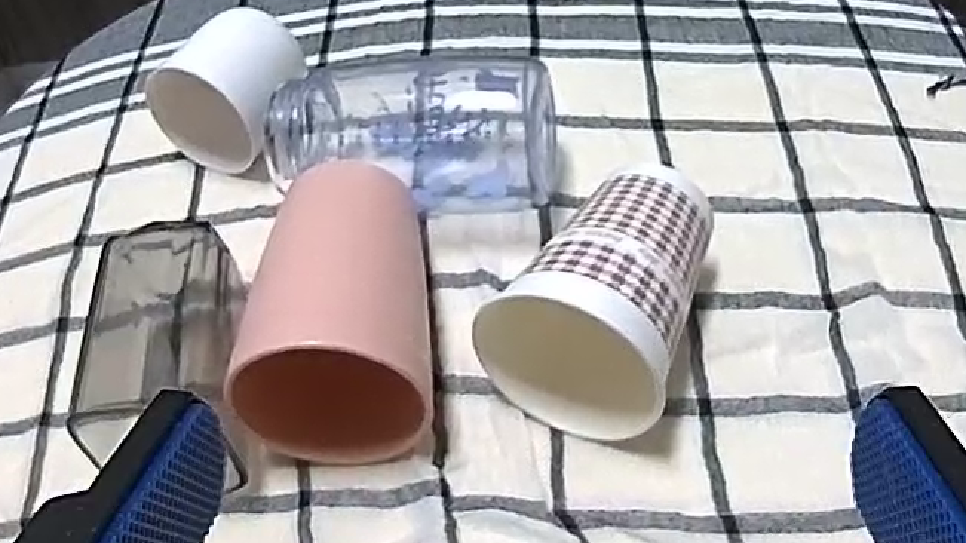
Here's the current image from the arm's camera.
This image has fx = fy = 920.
For my lab report, what is the width of the patterned paper cup at [576, 343] in centimetres?
6.0 centimetres
Determine the length of the pink cup at [328, 377]. In centimetres, please.
12.0 centimetres
what length is the patterned paper cup at [576, 343]
In centimetres, please.
10.6 centimetres
How broad is the pink cup at [328, 377] in centimetres?
6.7 centimetres
The patterned paper cup at [576, 343] or the white cup at [212, 95]: which one is nearer the camera?
the patterned paper cup
Please tell me the depth of the pink cup at [328, 377] as seen from the camera. In centimetres, please.
34.1 centimetres
